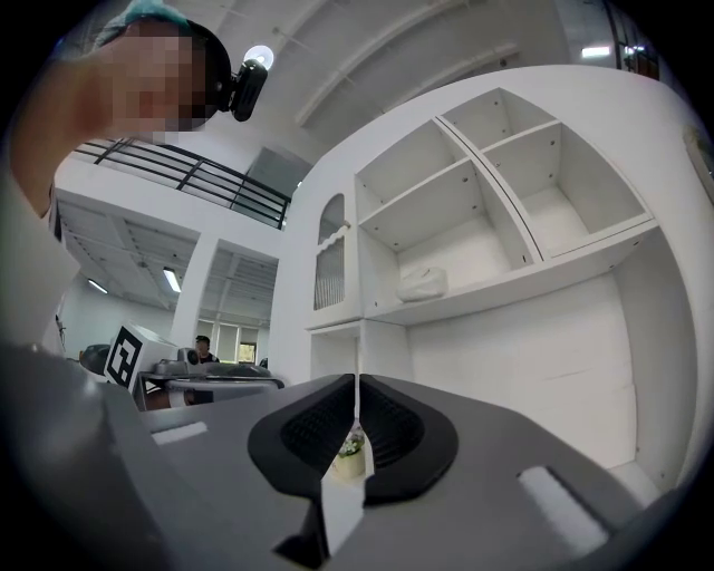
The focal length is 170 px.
distance camera the point at (481, 238) 18.8 in
what is distance between the point at (453, 352) and the point at (459, 158) 25.8 in
Estimate how far from the lens the point at (492, 291) is. 10.9 in
Find the distance between the point at (263, 331) and the camera. 232.7 in
Give me the direct distance from the point at (227, 326) to the point at (263, 331). 55.7 in
